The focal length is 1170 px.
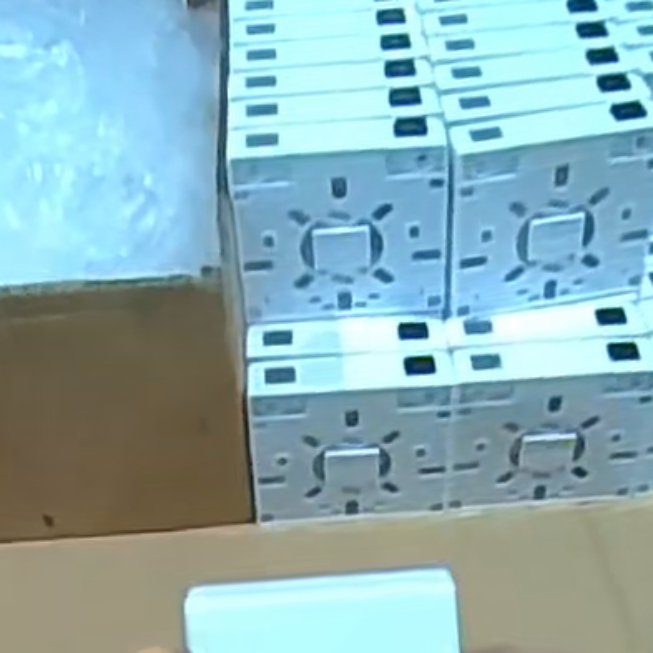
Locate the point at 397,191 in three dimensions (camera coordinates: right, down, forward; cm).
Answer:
(2.9, -5.4, 46.8)

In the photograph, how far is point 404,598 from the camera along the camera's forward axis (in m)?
0.373

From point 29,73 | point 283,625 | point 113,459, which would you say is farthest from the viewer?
point 29,73

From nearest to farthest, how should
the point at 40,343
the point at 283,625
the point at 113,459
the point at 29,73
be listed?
the point at 283,625 < the point at 40,343 < the point at 113,459 < the point at 29,73

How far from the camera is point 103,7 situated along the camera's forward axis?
0.599m

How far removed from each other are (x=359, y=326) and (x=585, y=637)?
16.3 centimetres

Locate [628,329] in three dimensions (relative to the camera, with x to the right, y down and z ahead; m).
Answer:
(0.130, 0.001, 0.504)

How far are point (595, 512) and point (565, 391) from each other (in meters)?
0.074

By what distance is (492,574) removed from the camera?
51.7cm

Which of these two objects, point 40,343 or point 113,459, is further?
point 113,459

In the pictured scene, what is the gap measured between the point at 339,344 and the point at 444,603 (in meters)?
0.156

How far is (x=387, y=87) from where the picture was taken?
1.583ft

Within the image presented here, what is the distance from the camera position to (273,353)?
1.643ft

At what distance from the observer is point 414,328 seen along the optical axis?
0.507 metres

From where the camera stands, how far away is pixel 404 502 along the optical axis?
0.531 metres

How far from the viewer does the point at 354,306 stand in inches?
20.02

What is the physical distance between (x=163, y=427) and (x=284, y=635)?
14.2 cm

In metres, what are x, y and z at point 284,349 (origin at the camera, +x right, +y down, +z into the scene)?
(-0.018, 0.010, 0.502)

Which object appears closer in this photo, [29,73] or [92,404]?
[92,404]

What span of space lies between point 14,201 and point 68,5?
0.146 m

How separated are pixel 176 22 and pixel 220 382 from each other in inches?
9.11

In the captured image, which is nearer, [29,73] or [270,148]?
[270,148]

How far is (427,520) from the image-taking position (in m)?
0.534
